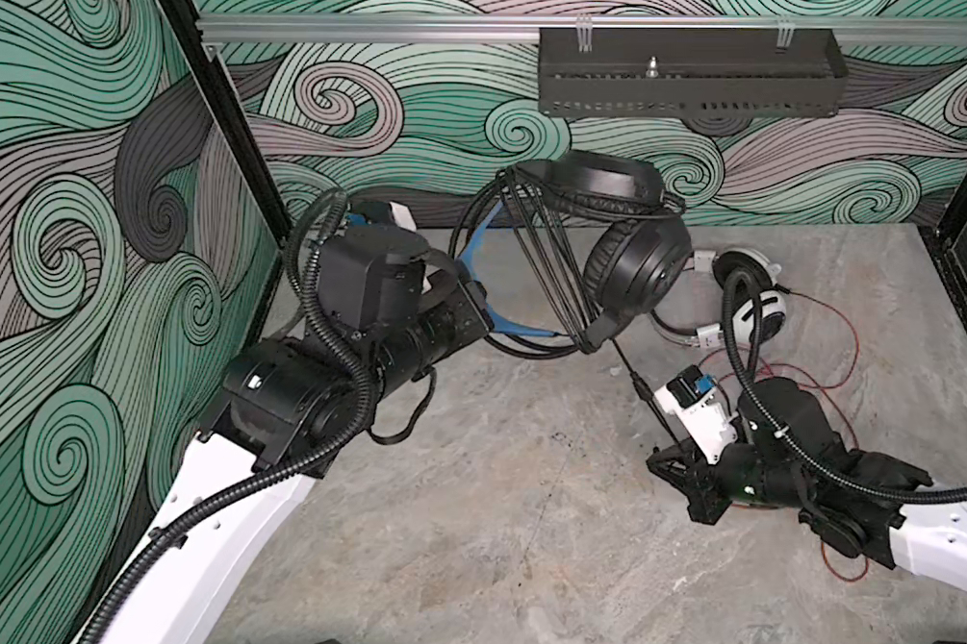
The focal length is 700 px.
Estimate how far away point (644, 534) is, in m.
0.894
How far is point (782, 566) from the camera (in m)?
0.868
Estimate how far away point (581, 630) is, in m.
0.820
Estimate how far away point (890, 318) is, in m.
1.128
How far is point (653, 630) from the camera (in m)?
0.818
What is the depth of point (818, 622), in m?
0.825
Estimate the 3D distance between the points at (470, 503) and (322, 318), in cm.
53.2
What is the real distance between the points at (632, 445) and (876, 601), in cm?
35.2
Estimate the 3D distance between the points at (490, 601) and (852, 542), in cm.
46.2
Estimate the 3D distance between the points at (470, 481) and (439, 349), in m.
0.435
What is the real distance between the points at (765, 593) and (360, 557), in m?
0.501
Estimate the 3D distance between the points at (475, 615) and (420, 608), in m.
0.066
